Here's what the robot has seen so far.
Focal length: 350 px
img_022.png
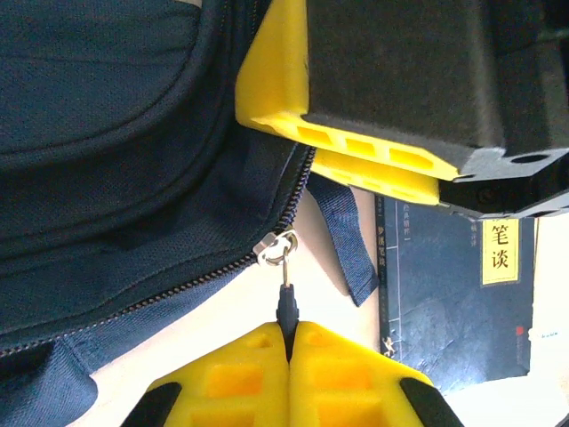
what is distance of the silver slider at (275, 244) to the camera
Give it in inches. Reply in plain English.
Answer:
4 inches.
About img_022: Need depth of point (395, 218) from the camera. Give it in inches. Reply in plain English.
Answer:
Close to 9 inches.
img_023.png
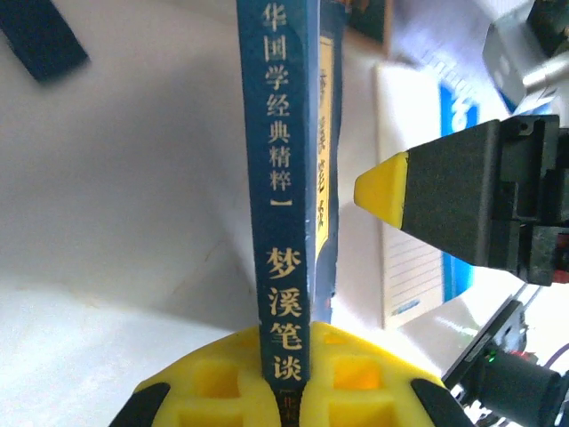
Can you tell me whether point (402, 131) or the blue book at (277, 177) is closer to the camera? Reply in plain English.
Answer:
Pretty sure it's the blue book at (277, 177).
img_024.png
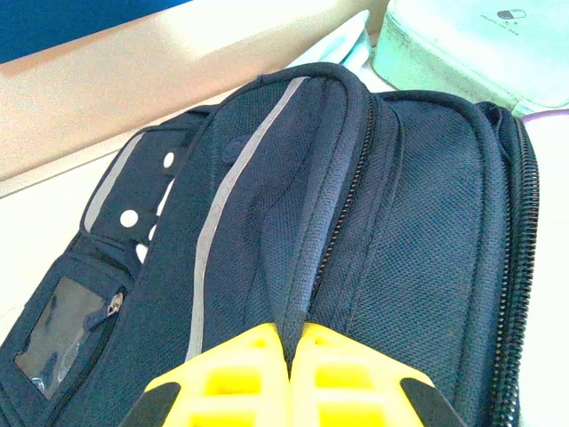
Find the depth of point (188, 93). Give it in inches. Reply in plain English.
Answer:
It's roughly 19 inches from the lens.
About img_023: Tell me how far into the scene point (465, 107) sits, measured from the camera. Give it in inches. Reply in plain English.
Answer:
Depth: 12 inches.
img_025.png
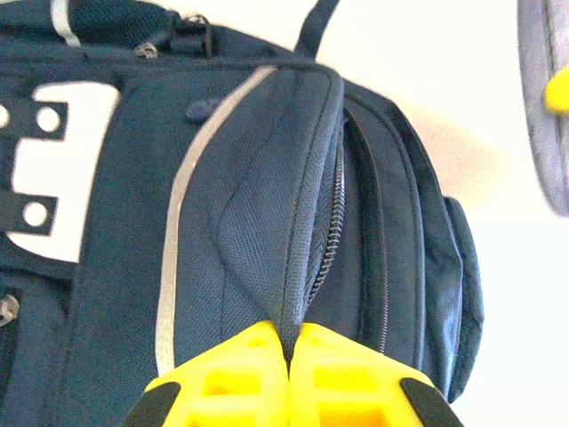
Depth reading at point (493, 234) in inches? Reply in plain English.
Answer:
Maybe 13 inches.
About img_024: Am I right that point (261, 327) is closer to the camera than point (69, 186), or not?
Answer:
yes
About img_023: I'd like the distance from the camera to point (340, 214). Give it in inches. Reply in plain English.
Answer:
Roughly 9 inches.
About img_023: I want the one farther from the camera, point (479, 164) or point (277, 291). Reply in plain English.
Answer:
Point (479, 164) is farther.
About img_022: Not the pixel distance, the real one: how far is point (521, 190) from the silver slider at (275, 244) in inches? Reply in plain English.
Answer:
Roughly 3 inches.
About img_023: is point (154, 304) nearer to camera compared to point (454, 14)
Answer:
yes
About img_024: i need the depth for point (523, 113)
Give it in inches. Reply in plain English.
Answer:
That's 15 inches.
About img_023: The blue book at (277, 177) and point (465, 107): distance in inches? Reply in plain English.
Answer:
roughly 12 inches
